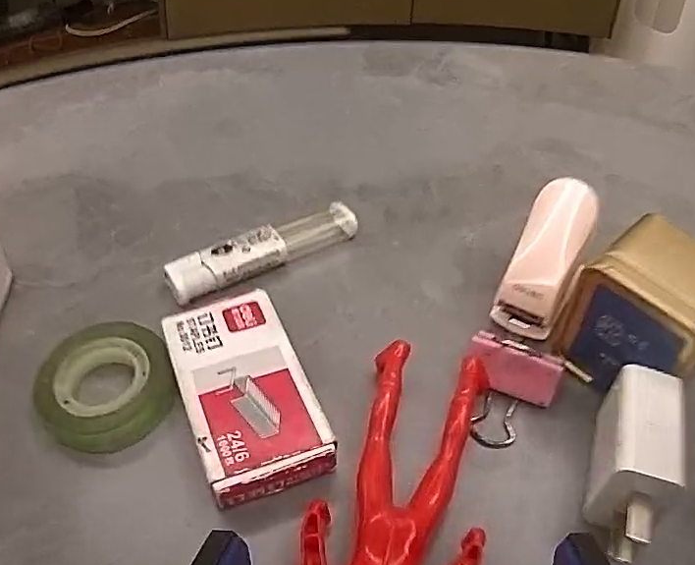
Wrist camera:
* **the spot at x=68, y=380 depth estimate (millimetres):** 189
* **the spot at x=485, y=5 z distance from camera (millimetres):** 1374
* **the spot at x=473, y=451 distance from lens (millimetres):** 180
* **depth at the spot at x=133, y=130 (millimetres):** 337
